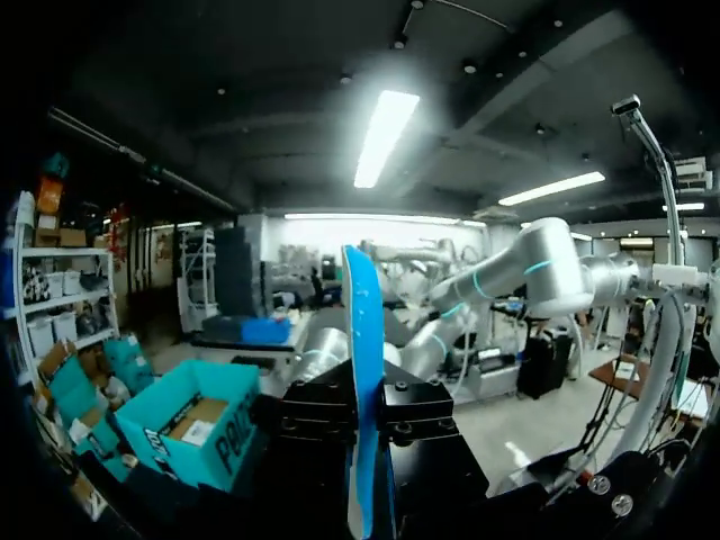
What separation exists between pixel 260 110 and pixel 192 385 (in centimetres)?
288.0

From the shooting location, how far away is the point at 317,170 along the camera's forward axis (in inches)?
149.62

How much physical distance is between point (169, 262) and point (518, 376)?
17.483 ft

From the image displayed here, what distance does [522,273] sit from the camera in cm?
38.7

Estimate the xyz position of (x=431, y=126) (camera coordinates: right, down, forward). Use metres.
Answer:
(0.767, -1.765, 2.332)

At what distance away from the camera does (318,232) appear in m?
4.580

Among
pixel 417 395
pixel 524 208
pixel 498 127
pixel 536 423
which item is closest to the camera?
pixel 417 395

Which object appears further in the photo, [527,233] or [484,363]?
[484,363]

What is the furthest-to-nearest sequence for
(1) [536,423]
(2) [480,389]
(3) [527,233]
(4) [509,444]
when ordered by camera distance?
(2) [480,389] > (1) [536,423] > (4) [509,444] > (3) [527,233]

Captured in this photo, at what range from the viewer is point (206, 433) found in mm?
451

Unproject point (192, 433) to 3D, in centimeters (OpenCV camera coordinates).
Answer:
(-49.6, 45.0, 42.8)

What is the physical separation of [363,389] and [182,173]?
13.822 feet

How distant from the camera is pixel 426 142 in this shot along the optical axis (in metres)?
2.670

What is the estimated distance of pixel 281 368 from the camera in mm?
1312

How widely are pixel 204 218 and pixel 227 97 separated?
2815 millimetres

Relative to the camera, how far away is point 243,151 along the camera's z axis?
10.063 ft

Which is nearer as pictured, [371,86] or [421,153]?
[371,86]

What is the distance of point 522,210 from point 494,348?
163.36 inches

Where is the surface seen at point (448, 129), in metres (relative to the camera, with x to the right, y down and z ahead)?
(0.957, -1.710, 2.284)

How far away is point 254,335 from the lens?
1428 millimetres

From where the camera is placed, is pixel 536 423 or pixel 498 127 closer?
pixel 536 423

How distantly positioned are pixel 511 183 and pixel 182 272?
6128 mm

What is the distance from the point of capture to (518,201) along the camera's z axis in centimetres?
374.3
